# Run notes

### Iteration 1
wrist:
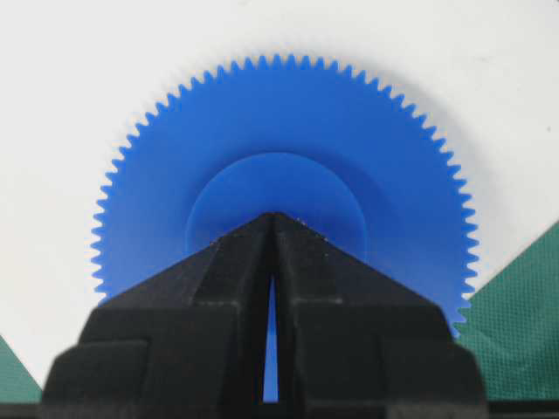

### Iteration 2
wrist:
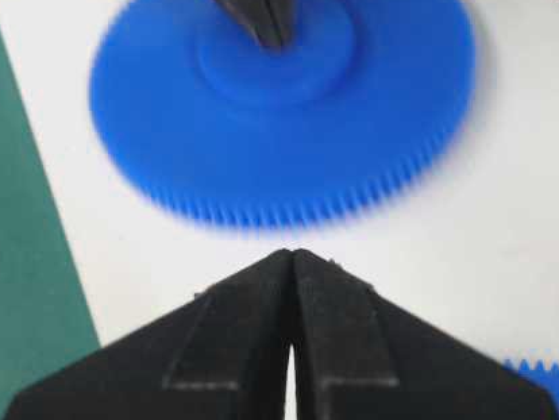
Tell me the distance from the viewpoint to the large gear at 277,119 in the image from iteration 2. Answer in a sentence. The distance from the camera to the large gear at 277,119 in the image from iteration 2 is 33.1 cm.
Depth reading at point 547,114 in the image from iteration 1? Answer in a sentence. The distance from the camera to point 547,114 in the image from iteration 1 is 18.0 cm.
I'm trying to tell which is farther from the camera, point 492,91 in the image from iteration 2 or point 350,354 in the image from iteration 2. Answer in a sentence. As for point 492,91 in the image from iteration 2 and point 350,354 in the image from iteration 2, the farther away is point 492,91 in the image from iteration 2.
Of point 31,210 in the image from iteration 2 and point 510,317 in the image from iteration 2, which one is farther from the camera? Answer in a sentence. In terms of distance to the camera, between point 510,317 in the image from iteration 2 and point 31,210 in the image from iteration 2 the larger belongs to point 31,210 in the image from iteration 2.
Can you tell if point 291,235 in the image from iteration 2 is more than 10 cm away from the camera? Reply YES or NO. YES
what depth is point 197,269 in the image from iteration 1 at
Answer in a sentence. The distance from the camera to point 197,269 in the image from iteration 1 comes out to 10.6 cm.
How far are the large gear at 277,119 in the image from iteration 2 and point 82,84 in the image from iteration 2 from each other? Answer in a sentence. The segment joining the large gear at 277,119 in the image from iteration 2 and point 82,84 in the image from iteration 2 has a length of 9.6 cm.
